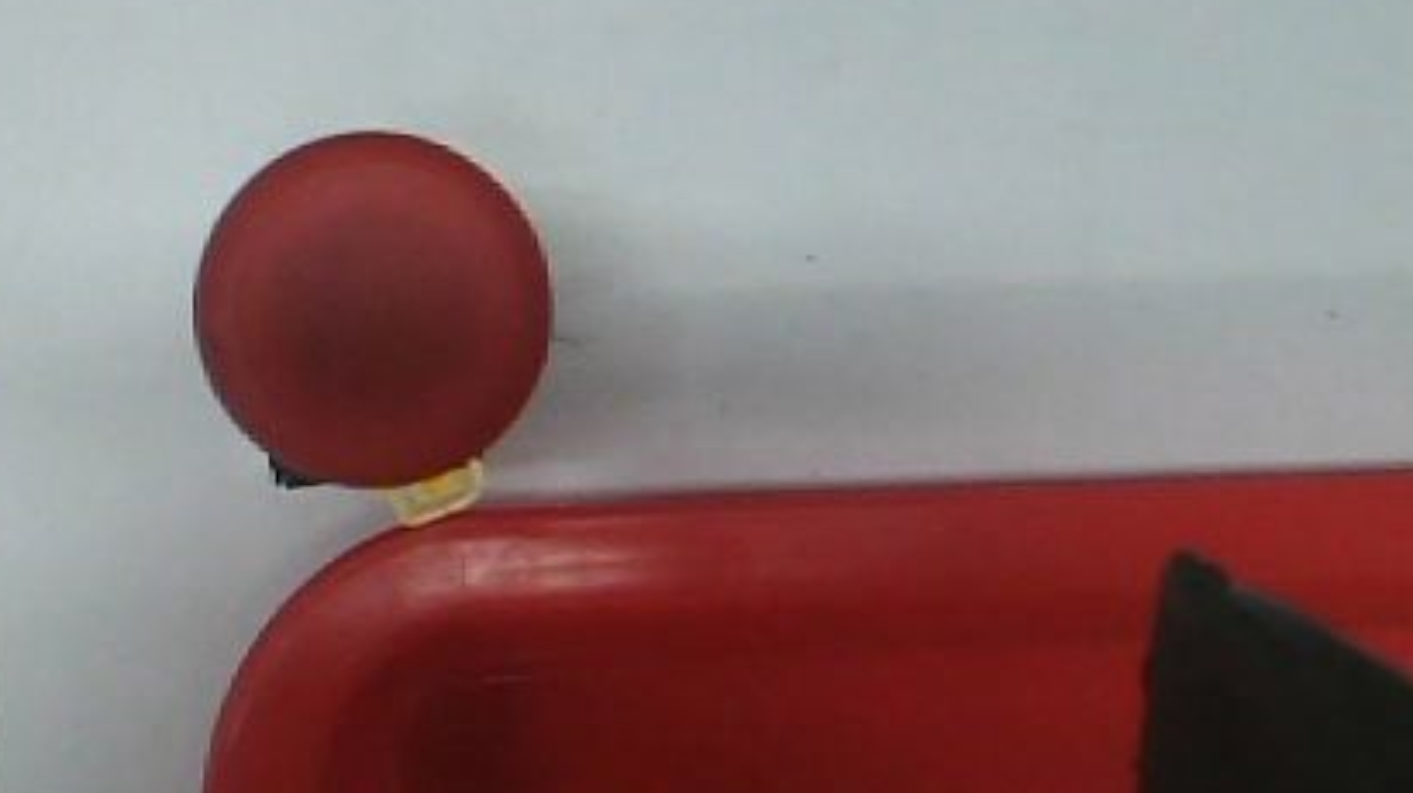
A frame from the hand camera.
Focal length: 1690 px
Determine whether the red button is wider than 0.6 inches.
yes
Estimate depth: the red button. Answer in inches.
7.1
